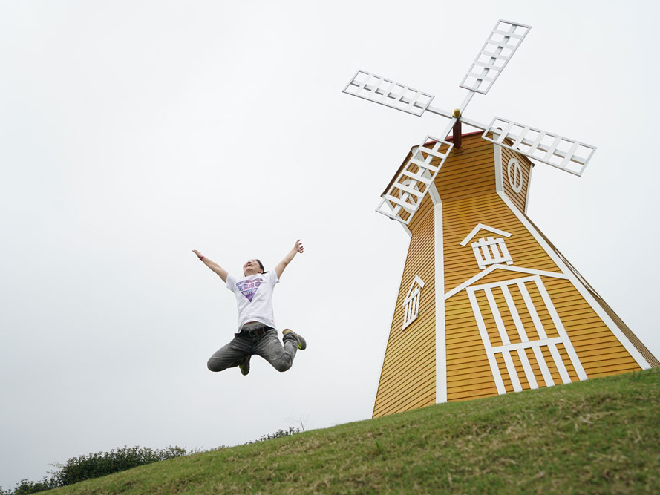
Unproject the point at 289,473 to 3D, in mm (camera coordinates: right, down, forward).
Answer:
(-484, 2673, 6059)

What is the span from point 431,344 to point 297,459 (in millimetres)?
5642

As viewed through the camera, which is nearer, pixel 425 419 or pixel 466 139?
pixel 425 419

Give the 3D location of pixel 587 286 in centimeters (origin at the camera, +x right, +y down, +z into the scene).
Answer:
(624, 95, 1253)

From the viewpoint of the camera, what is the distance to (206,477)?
6.68 meters

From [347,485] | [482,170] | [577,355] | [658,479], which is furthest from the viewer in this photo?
[482,170]

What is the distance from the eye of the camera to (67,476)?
34.5ft

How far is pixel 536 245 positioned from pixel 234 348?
8502 mm

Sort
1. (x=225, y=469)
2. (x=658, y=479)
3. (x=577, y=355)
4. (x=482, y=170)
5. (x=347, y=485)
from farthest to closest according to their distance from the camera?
(x=482, y=170), (x=577, y=355), (x=225, y=469), (x=347, y=485), (x=658, y=479)

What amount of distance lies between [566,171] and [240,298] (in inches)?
390

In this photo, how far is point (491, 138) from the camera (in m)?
14.4

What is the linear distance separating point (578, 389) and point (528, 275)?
17.0 ft

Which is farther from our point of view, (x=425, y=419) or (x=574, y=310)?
(x=574, y=310)

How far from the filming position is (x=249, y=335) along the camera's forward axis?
275 inches

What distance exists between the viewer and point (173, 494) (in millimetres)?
6341

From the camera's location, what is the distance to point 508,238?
12.9 m

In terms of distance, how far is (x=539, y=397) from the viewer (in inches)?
274

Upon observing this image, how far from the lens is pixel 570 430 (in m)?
5.34

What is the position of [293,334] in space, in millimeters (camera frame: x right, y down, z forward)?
(-523, 1248, 7355)

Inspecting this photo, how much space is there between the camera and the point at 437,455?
17.9 feet

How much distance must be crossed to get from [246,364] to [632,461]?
4766mm

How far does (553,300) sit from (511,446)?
271 inches
